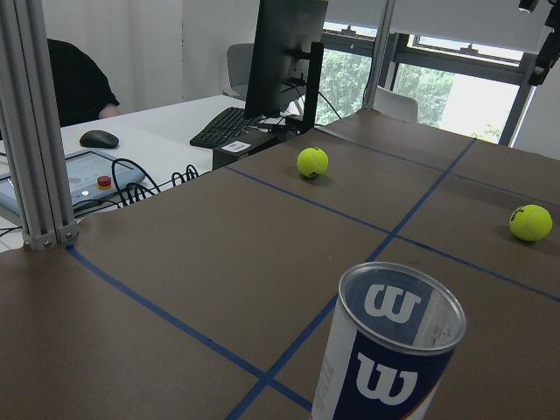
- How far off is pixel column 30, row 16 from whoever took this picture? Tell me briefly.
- The camera is 46.4 centimeters from pixel column 30, row 16.
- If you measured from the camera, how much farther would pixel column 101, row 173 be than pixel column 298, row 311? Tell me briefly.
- My estimate is 44.1 centimeters.
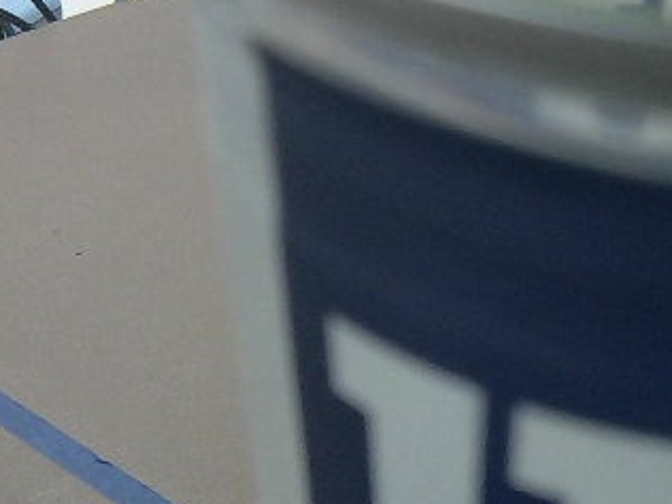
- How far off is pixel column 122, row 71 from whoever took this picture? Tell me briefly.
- The camera is 56.0 centimeters from pixel column 122, row 71.
